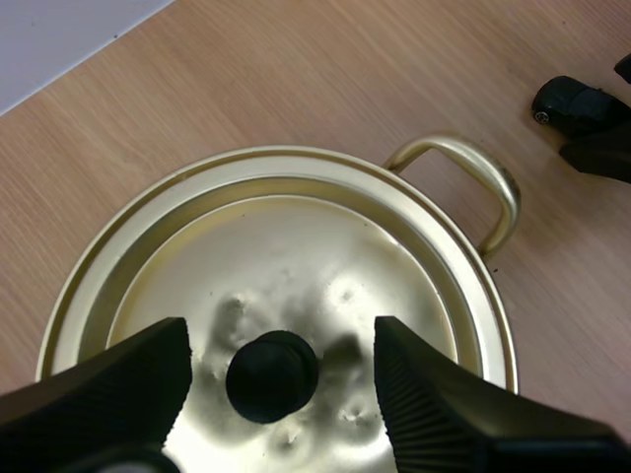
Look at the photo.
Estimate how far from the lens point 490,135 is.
23.8 centimeters
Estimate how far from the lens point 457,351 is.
14.8 centimeters
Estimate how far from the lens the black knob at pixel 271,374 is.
11.7 centimeters
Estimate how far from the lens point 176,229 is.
15.7 centimeters
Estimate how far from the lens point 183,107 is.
24.4 centimeters
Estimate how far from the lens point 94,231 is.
22.7 centimeters
